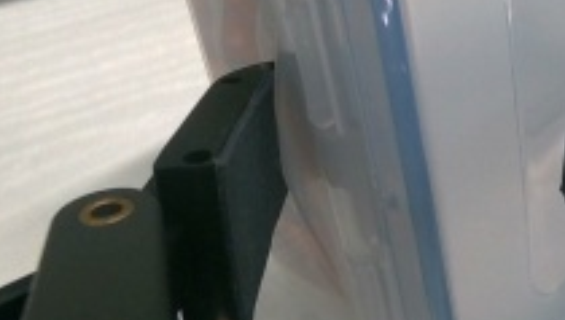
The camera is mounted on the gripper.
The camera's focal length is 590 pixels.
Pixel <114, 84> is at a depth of 18.3 cm.
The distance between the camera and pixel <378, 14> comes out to 8.4 cm.
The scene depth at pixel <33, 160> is 16.7 cm.
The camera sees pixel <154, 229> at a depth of 7.1 cm.
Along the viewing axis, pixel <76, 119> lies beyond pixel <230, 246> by 9.7 cm.
